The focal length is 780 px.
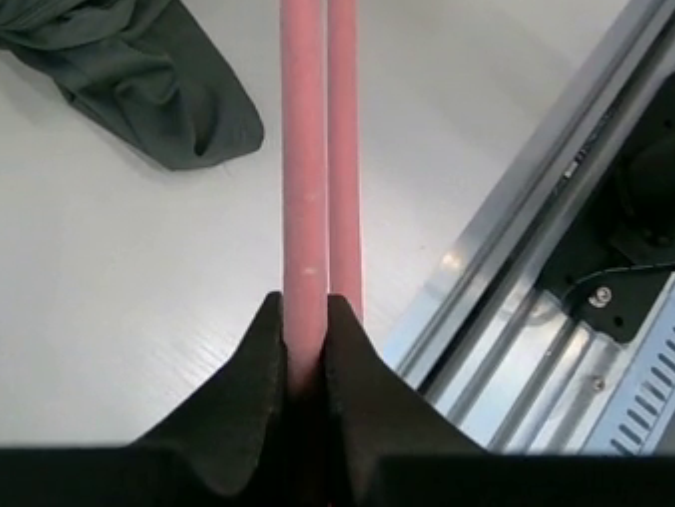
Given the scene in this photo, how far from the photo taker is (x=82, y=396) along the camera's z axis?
0.40 meters

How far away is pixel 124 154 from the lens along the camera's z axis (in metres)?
0.43

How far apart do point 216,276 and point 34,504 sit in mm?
402

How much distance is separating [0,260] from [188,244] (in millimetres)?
98

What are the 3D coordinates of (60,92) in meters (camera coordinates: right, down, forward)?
(-0.155, -0.090, 0.428)

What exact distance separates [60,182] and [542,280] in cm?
28.7

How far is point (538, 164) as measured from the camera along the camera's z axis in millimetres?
509

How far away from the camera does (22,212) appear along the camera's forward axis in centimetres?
41.0

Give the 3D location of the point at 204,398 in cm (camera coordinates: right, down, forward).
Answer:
(-1.6, 1.7, 9.4)

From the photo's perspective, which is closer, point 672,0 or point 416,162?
point 416,162

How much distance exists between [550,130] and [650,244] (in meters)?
0.10

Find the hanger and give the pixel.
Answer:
(308, 28)

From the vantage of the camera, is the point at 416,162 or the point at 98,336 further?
the point at 416,162

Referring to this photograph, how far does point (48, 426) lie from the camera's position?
0.39m

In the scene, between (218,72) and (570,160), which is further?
(570,160)

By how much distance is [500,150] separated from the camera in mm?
498

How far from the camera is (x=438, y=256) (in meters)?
0.47

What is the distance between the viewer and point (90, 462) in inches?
1.33
